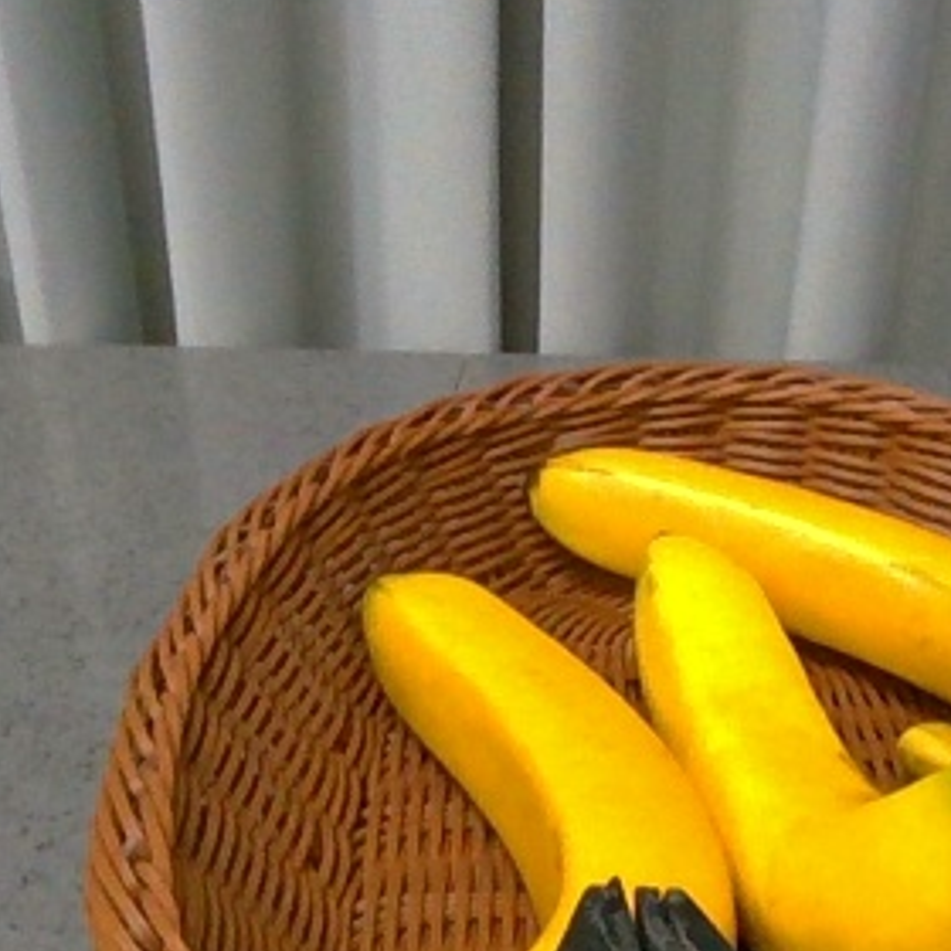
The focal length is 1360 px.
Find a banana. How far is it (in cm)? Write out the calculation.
Location: (864, 582)
Edges: (819, 639), (871, 510)
Span in pixels = sqrt((871 - 819)**2 + (639 - 510)**2) = 139 px
True span ~ 3.9 cm
Distance from the camera = focal length * true span / span in pixels = 1360 * 3.9 / 139 = 38.2 cm
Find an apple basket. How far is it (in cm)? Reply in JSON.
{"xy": [307, 905], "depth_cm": 28.9}
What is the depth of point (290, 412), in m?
0.571
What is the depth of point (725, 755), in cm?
29.4
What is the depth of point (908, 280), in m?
0.624
